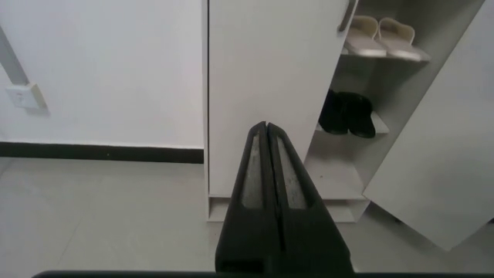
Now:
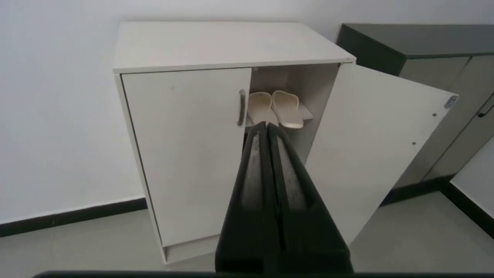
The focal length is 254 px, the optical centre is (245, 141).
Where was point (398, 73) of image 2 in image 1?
out of view
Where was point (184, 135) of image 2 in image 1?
[269, 23]
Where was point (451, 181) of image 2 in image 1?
out of view
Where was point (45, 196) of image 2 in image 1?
[104, 124]
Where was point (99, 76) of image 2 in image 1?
out of view
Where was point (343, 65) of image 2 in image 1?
out of view
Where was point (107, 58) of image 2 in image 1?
out of view
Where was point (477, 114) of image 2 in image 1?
out of view
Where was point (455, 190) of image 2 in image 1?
out of view
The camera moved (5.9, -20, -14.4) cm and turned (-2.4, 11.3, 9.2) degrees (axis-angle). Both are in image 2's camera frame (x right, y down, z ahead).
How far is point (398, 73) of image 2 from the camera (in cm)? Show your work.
Same point in image 1: out of view, so can't triangulate
Depth by eye: about 65.8 cm
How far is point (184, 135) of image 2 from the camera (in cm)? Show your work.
Same point in image 1: (269, 23)
Lens distortion: small
Without the rotation = (269, 23) rotated by (2.4, -11.3, -9.2) degrees = (198, 10)
Shift in y = 10 - 135 = -125 px
Pixels from centre = 10 - 141 = -131 px
Depth = (focal length * move down - pixels from centre * move ahead) / shift = (254 * (-20) - (-131) * (-14.4)) / (-125) = (-5080 - 1886.4) / (-125) = -6966.4 / (-125) = 55.7 cm
